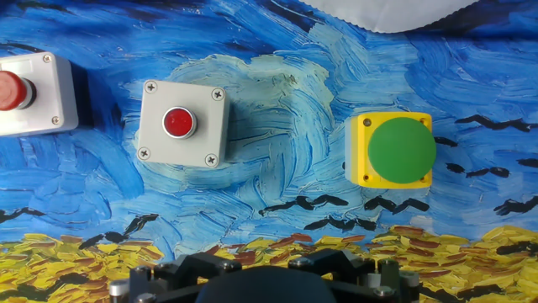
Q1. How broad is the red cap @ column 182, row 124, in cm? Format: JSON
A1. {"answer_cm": 2.7}

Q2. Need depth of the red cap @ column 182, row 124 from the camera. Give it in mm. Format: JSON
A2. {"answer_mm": 329}

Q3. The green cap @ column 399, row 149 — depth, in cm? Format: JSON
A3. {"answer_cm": 34.2}

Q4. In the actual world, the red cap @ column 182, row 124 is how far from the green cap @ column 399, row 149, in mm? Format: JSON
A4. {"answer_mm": 194}

